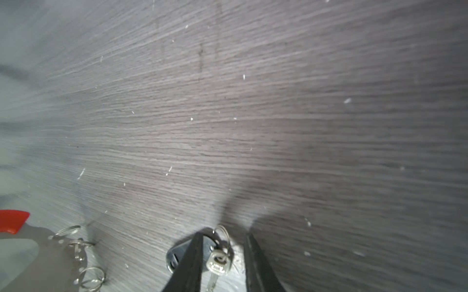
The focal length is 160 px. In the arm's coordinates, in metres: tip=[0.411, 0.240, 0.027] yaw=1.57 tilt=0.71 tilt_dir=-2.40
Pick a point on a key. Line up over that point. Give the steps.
Key: pixel (218, 264)
Going straight down, the gripper lands at: (229, 234)
Gap right in the image ≈ -0.006 m
Gap up in the image ≈ -0.016 m
Image right, in the arm's axes = (cos(yaw), sin(yaw)) = (cos(1.57), sin(1.57)) = (0.001, 1.000)
Image up, in the arm's axes = (-sin(yaw), cos(yaw)) = (-1.000, 0.001)
Move = gap right · image right + gap up · image up = -0.006 · (0.001, 1.000) + (-0.016) · (-1.000, 0.001) = (0.016, -0.006) m
New position = tip + move = (0.411, 0.240) + (0.016, -0.006) = (0.427, 0.234) m
Length of the move = √(0.016² + (-0.006)²) = 0.017 m
Already lined up (within 0.02 m)? 0.017 < 0.02, so yes
